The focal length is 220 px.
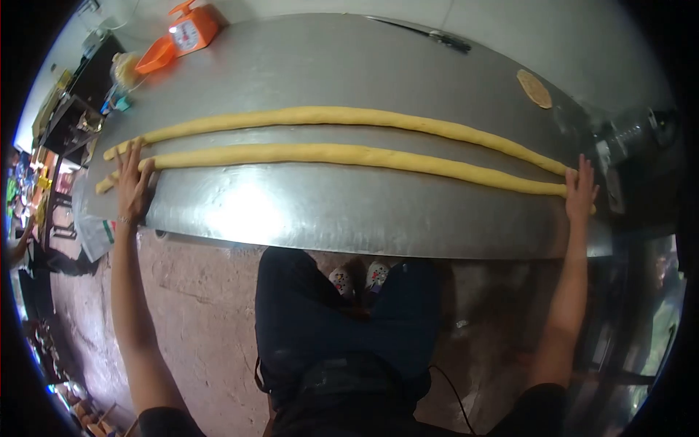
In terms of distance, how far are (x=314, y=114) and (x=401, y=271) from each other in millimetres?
474

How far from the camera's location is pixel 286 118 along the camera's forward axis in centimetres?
32.4

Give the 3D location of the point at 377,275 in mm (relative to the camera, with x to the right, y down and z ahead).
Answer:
(126, 261, 1013)

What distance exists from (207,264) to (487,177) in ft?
4.112

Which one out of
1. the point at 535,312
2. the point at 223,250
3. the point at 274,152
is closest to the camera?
the point at 274,152

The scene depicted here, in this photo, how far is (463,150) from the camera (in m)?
0.355

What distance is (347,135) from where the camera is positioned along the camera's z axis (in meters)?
0.346

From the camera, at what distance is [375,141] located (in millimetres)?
349

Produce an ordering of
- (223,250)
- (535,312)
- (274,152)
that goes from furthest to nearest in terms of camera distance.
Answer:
(535,312) > (223,250) > (274,152)

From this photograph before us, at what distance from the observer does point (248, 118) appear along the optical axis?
31.9 cm

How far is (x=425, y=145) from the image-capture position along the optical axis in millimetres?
354

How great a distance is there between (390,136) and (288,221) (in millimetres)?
213

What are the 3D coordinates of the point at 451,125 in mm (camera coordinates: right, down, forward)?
(176, -163, 336)

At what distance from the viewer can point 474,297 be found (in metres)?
1.111

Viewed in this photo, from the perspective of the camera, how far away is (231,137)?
1.067 feet

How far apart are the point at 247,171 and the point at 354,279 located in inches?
31.34

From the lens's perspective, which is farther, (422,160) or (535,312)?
(535,312)

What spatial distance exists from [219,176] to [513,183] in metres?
0.514

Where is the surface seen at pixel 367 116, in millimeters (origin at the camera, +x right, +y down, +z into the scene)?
(27, -164, 332)

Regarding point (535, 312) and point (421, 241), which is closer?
point (421, 241)

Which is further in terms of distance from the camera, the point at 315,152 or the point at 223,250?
the point at 223,250

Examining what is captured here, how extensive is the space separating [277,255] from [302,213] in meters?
0.284

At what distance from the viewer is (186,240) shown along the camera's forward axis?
3.369ft
